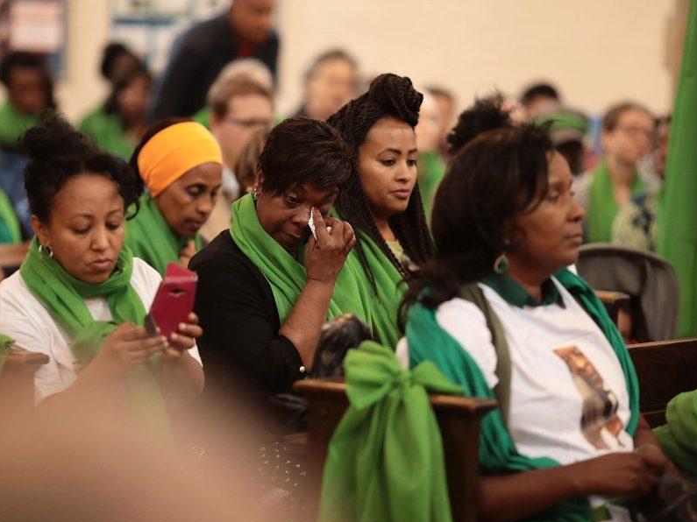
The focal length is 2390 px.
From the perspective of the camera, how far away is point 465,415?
4.37 metres

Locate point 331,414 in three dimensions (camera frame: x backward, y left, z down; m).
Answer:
(-4.69, 0.03, 0.30)

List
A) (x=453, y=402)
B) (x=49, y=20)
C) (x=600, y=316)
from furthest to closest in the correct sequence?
1. (x=49, y=20)
2. (x=600, y=316)
3. (x=453, y=402)

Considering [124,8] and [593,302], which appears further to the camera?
[124,8]

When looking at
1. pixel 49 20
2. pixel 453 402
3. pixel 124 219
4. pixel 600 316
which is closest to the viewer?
pixel 453 402

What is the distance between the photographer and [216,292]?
6.07m

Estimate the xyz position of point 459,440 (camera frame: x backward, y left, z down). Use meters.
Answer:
(-4.44, -0.21, 0.34)

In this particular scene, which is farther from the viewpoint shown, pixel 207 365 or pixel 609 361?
pixel 207 365

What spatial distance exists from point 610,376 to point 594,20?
1589 cm

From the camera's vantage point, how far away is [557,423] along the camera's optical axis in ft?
15.5

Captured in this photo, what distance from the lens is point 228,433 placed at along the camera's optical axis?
6044 mm

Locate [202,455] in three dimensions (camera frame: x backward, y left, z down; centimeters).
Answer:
(-629, 39, 51)

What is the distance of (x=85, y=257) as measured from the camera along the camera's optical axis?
21.2 feet

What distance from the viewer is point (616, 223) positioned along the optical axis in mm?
12376

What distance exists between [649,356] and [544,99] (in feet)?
40.3

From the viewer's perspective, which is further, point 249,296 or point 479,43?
point 479,43

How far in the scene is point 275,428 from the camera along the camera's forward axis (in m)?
5.95

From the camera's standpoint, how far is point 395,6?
20.8 m

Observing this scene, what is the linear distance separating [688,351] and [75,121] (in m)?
14.2

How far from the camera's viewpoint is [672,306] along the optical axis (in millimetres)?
9203

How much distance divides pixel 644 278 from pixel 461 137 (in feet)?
6.03

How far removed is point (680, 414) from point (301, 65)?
1566 cm

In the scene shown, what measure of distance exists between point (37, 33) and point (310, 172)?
14.8 m
